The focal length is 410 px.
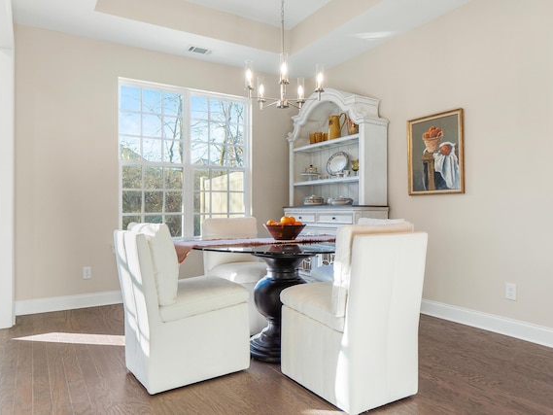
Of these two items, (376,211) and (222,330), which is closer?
(222,330)

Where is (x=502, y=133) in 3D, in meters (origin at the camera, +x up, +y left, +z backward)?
(0.59, -1.80, -3.26)

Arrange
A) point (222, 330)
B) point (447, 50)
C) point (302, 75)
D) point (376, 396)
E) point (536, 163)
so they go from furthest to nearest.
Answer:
point (302, 75) > point (447, 50) > point (536, 163) > point (222, 330) > point (376, 396)

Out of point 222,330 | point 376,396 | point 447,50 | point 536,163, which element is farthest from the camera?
point 447,50

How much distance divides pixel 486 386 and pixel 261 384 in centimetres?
124

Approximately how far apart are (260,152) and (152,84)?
4.92 ft

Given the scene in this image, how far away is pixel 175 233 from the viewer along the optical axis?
4734 mm

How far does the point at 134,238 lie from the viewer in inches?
84.2

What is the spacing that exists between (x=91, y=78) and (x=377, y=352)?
3.83 metres

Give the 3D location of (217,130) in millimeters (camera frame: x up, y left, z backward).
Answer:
(935, 721, -5026)

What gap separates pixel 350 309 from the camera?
6.29ft

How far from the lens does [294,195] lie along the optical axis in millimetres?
5165

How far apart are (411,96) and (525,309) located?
2163mm

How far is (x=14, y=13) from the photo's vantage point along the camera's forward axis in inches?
144

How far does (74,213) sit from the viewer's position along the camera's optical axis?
4.12m

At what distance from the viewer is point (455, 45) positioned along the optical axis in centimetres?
363

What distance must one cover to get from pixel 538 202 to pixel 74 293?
4.19 metres

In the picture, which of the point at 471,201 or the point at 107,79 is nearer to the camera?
the point at 471,201

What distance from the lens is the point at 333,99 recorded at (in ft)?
14.7

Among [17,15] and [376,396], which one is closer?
[376,396]

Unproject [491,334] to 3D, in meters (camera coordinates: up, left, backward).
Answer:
(-1.00, -1.68, -3.20)

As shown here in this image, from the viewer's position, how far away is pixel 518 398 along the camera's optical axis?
82.6 inches

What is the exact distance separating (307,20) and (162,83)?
5.70 feet
